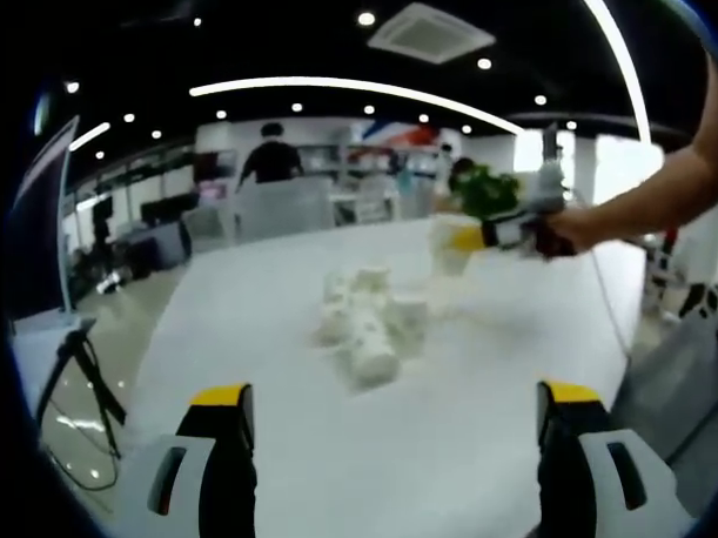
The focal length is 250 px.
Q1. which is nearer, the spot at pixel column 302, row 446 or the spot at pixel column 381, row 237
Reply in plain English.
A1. The spot at pixel column 302, row 446, it seems.

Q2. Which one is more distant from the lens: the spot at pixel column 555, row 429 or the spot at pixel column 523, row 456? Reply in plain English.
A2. The spot at pixel column 523, row 456 is deeper.

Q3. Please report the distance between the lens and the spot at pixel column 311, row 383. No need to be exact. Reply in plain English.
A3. 29 centimeters or so.

